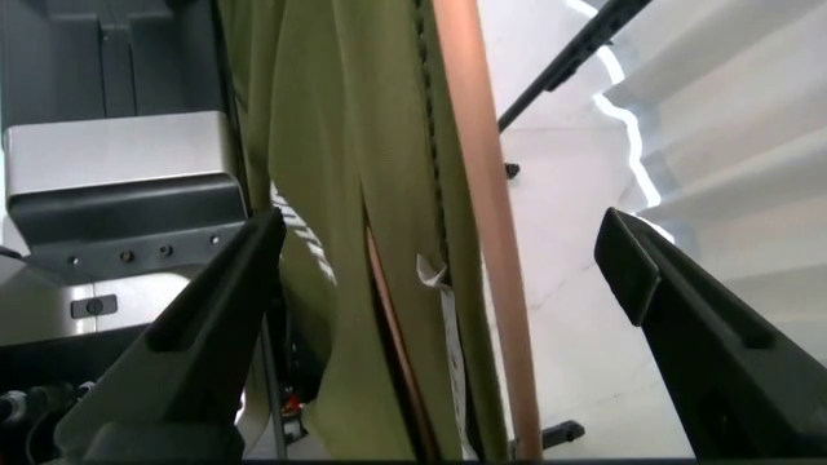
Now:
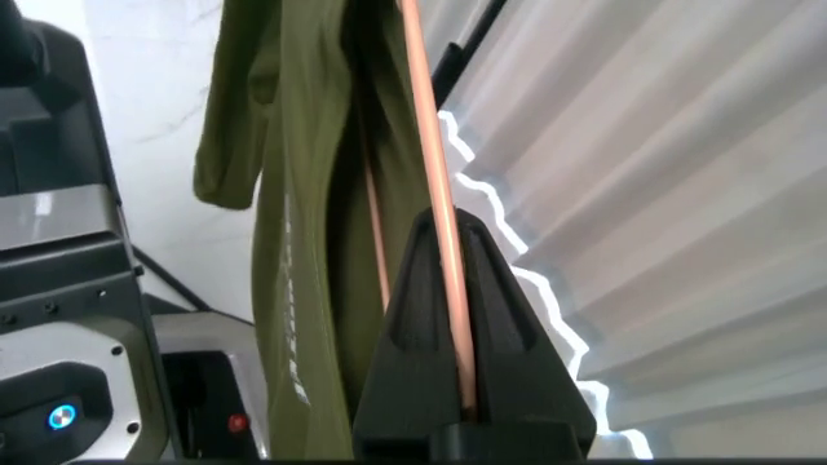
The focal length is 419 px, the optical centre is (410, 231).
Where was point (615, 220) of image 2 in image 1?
[796, 194]
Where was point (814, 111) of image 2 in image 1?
out of view
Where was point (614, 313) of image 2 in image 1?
[749, 298]
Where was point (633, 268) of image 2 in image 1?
[799, 256]
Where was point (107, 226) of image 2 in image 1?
[223, 167]
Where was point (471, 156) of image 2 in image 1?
[620, 76]
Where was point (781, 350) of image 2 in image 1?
out of view
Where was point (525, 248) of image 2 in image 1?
[657, 199]
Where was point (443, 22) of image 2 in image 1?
out of view
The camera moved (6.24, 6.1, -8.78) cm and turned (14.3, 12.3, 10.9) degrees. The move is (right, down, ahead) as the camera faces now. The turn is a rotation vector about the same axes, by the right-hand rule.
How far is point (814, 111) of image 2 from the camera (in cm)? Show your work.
Same point in image 1: out of view, so can't triangulate
Depth by eye ≈ 82.8 cm
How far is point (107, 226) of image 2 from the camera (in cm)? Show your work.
Same point in image 1: (223, 167)
Lens distortion: small
Corrected for the turn = (223, 167) rotated by (-14.3, -12.3, -10.9) degrees = (101, 322)
Disparity in y = 322 − 226 = 96 px
Pixels from centre = 322 − 231 = 91 px
Depth = (focal length × move down − pixels from centre × move ahead) / disparity = (419 × 6.1 − 91 × (-8.78)) / 96 = (2555.9 − (-798.98)) / 96 = 3354.88 / 96 = 34.9 cm
